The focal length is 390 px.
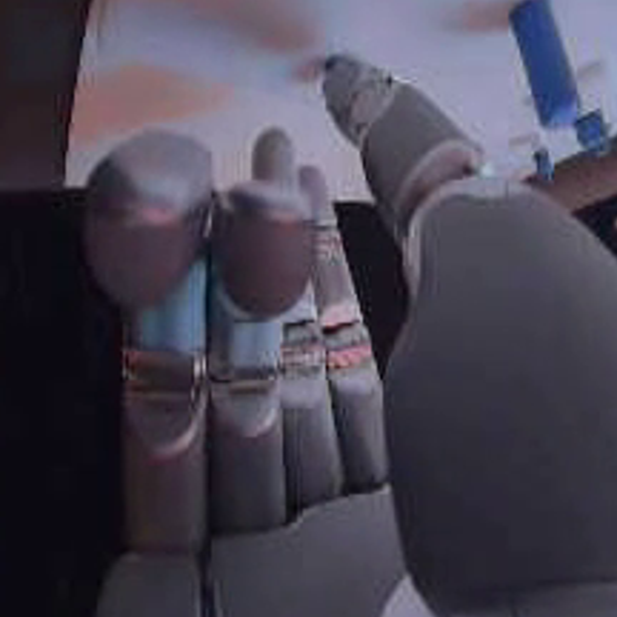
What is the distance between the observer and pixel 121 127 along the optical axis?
0.14m

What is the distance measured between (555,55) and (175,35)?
12.2 centimetres

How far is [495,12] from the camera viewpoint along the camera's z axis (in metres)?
0.11

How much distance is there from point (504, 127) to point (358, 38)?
0.467 ft

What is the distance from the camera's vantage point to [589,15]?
11.6cm

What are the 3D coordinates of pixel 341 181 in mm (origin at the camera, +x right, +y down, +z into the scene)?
(20, -67, 248)

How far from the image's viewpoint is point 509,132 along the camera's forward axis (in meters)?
0.22

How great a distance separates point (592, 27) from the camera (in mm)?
122

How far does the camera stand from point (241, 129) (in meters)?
0.16

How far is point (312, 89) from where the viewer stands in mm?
144

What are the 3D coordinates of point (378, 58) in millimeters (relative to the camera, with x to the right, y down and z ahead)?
(24, -75, 130)

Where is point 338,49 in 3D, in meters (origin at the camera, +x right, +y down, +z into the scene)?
(0.008, -0.072, 0.124)

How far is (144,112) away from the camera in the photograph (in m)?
0.14

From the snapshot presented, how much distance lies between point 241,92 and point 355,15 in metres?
0.05

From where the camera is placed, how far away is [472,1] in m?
0.11
